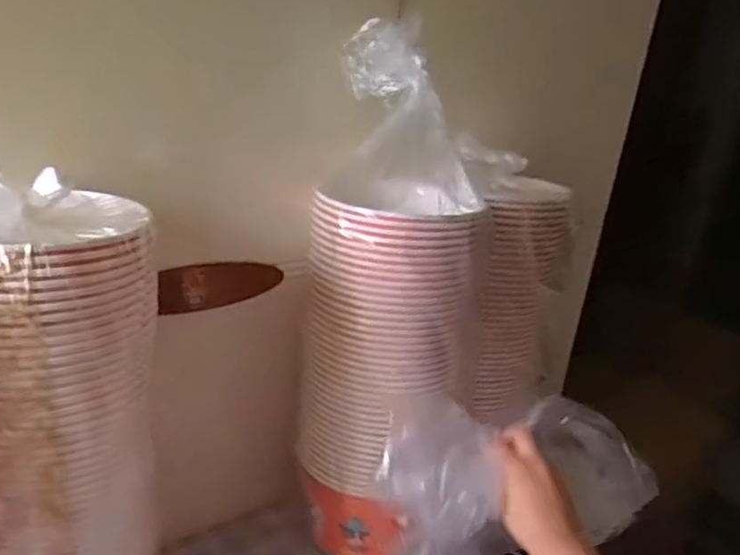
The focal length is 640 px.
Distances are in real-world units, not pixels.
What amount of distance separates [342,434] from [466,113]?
2.647 ft

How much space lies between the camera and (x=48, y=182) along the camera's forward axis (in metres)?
0.430

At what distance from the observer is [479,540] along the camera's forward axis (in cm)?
77.8

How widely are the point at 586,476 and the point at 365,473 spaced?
0.243 meters

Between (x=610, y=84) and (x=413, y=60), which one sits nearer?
(x=413, y=60)

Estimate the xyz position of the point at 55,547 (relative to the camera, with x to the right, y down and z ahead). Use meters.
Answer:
(-0.238, 0.205, 0.461)

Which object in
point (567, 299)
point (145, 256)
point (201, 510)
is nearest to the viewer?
point (145, 256)

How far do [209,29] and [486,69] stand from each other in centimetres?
55.7

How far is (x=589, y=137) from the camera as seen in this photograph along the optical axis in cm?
108.1

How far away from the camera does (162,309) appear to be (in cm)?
65.8

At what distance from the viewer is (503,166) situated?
815 mm

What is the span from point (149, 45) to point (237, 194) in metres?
0.220

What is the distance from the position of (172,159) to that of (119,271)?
48.2 cm

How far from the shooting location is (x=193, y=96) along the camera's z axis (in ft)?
2.859

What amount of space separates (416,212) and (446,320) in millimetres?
116

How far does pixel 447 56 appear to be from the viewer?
4.128 ft

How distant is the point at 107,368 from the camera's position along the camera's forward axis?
0.447 metres

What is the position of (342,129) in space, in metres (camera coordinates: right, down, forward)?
(-0.036, -0.184, 0.830)

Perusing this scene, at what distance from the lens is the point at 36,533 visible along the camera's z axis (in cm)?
44.7

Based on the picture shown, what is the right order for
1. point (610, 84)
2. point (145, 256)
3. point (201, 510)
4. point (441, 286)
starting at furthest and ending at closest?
point (610, 84)
point (201, 510)
point (441, 286)
point (145, 256)

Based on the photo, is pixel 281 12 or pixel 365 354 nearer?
pixel 365 354

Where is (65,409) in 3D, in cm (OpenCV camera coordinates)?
(-21.6, 9.4, 44.0)

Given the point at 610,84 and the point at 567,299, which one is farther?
the point at 567,299
